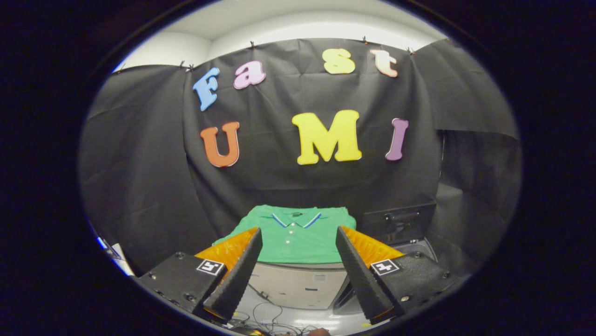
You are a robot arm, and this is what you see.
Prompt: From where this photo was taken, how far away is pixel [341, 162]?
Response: It's roughly 32.6in from the lens.

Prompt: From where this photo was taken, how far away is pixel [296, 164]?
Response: It's roughly 33.3in from the lens.

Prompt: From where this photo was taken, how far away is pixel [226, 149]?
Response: It's roughly 33.4in from the lens.

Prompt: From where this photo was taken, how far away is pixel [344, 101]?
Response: It's roughly 28.0in from the lens.

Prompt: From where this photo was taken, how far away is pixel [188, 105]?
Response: It's roughly 29.7in from the lens.

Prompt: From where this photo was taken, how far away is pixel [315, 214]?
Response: It's roughly 19.0in from the lens.

